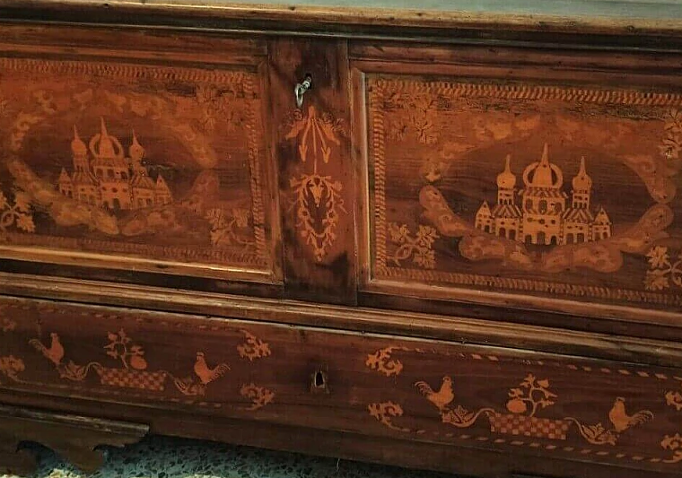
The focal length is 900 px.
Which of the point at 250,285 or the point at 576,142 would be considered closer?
the point at 576,142

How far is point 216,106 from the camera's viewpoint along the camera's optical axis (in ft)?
4.64

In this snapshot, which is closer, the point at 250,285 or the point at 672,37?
the point at 672,37

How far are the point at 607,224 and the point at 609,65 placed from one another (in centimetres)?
24

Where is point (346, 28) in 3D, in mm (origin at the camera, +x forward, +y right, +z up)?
(1295, 9, 304)

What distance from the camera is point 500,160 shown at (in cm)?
133

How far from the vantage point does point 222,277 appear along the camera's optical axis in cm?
153

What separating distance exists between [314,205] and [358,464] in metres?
0.61

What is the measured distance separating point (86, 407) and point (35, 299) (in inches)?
9.3

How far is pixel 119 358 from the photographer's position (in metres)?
1.64

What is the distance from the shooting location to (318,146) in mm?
1394

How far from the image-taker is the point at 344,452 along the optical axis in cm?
162

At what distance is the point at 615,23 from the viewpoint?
3.88 feet

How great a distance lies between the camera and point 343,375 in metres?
1.54

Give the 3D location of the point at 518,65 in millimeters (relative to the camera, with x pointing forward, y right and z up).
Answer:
(1267, 251, 246)

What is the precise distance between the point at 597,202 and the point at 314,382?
0.58 meters

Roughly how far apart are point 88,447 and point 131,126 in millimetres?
653

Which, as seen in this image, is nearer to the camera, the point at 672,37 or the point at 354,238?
the point at 672,37

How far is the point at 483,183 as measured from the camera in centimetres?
135

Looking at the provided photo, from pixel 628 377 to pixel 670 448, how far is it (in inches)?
5.7

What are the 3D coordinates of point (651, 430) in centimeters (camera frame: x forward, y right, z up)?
(143, 50, -31)
